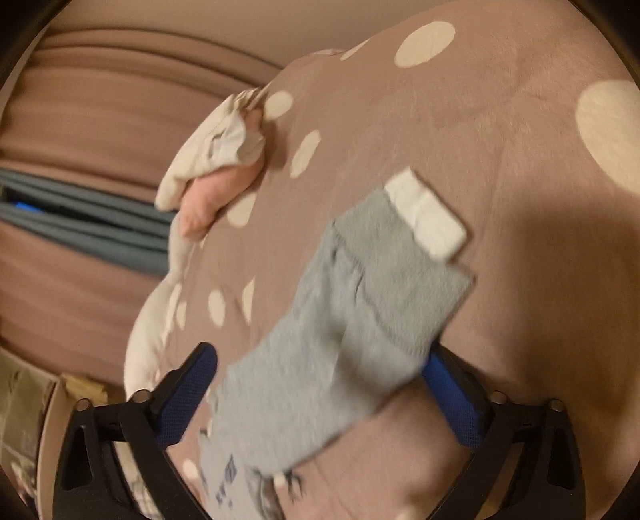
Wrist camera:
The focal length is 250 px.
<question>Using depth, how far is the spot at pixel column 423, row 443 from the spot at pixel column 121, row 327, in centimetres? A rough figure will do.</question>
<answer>169 cm</answer>
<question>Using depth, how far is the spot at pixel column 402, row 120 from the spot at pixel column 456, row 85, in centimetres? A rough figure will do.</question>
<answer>5 cm</answer>
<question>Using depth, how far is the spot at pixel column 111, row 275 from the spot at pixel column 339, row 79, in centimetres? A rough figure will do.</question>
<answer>146 cm</answer>
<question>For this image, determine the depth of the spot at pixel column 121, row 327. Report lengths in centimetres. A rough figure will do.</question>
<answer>115 cm</answer>
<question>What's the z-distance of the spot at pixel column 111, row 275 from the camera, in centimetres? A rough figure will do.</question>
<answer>103 cm</answer>
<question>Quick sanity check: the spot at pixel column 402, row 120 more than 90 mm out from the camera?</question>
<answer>Yep</answer>
